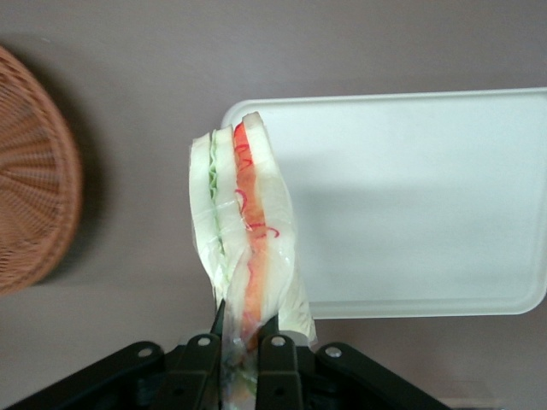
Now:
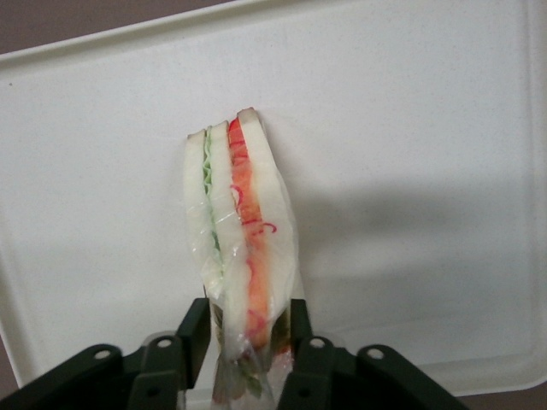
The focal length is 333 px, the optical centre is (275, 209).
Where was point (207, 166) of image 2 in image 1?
moved
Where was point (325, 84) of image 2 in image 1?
[447, 141]
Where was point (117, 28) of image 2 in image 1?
[340, 92]
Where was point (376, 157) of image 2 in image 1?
[466, 183]
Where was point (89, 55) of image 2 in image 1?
[320, 104]
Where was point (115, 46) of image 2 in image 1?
[336, 101]
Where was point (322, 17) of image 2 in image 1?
[454, 105]
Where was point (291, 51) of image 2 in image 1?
[433, 120]
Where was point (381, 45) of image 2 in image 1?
[482, 125]
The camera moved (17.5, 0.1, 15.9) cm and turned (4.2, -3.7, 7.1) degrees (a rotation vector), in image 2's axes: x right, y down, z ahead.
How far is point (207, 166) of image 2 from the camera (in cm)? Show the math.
Same point in image 1: it moved, so can't triangulate
Estimated depth ≈ 16.9 cm
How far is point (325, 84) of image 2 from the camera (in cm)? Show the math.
Same point in image 1: (447, 141)
Lens distortion: small
Corrected for the turn = (447, 141) rotated by (-4.2, 3.7, -7.1) degrees = (464, 142)
Shift in x = 464 - 325 = 139 px
Pixels from centre = 464 - 275 = 189 px
Depth = (focal length · move right - pixels from centre · move ahead) / shift = (333 · 17.5 - 189 · 15.9) / 139 = (5827.5 - 3005.1) / 139 = 2822.4 / 139 = 20.3 cm
